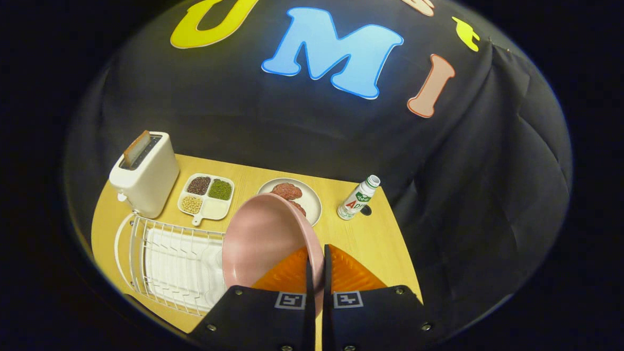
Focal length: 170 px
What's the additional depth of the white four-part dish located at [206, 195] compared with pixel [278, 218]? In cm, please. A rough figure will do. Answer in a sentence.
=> The depth of the white four-part dish located at [206, 195] minus the depth of pixel [278, 218] comes out to 23 centimetres.
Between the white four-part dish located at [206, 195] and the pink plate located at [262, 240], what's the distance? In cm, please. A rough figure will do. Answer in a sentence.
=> The actual distance between the white four-part dish located at [206, 195] and the pink plate located at [262, 240] is close to 33 centimetres.
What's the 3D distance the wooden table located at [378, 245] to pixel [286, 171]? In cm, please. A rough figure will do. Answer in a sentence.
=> The actual distance between the wooden table located at [378, 245] and pixel [286, 171] is close to 45 centimetres.
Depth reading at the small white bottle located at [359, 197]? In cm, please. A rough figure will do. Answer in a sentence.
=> Measured from the camera, the small white bottle located at [359, 197] is 46 centimetres away.
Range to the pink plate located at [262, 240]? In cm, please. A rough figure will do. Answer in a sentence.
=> From the lens, the pink plate located at [262, 240] is about 21 centimetres away.
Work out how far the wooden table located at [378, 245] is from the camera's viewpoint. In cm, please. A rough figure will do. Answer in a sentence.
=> The depth of the wooden table located at [378, 245] is 49 centimetres.
